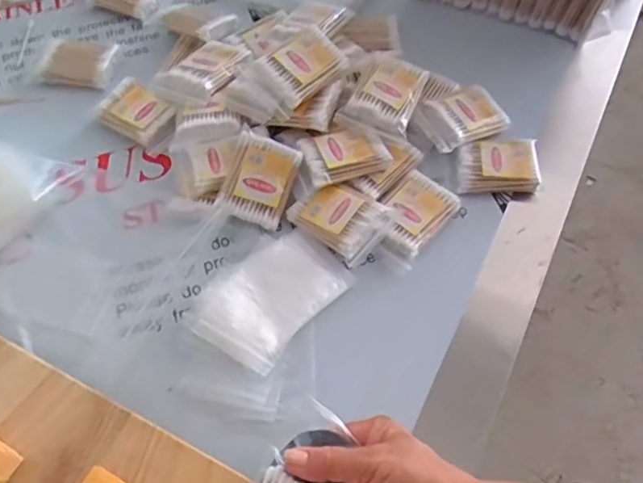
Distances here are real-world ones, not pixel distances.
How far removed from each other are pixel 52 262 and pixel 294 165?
0.222 m

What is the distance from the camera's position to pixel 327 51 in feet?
1.701

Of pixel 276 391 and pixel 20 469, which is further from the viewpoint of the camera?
pixel 276 391

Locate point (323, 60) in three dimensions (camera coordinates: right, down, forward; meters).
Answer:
(0.002, -0.163, 0.514)

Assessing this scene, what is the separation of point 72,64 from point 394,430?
0.475m

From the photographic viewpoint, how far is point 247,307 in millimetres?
450

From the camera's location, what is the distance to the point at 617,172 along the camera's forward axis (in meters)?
1.084

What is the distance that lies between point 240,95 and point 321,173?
4.29 inches

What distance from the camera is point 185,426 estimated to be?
16.66 inches

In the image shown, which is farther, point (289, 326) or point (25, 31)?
point (25, 31)

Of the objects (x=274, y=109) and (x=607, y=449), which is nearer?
(x=274, y=109)

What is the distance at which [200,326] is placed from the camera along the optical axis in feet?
1.428

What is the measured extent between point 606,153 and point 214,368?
92.5 centimetres

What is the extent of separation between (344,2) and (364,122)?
159 millimetres

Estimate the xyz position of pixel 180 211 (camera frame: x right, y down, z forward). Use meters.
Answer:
(-0.124, -0.027, 0.503)

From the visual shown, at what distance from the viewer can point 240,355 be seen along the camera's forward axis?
43.0 centimetres

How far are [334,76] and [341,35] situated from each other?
93 millimetres

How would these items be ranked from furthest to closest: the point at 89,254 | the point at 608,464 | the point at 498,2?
the point at 608,464 → the point at 498,2 → the point at 89,254

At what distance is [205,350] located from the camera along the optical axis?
17.84 inches

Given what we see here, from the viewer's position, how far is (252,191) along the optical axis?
49.0 centimetres

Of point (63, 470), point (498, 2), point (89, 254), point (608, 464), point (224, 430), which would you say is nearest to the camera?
point (63, 470)

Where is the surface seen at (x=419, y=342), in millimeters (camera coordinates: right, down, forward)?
(91, 95, 533)

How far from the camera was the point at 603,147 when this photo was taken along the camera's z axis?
1.077 metres
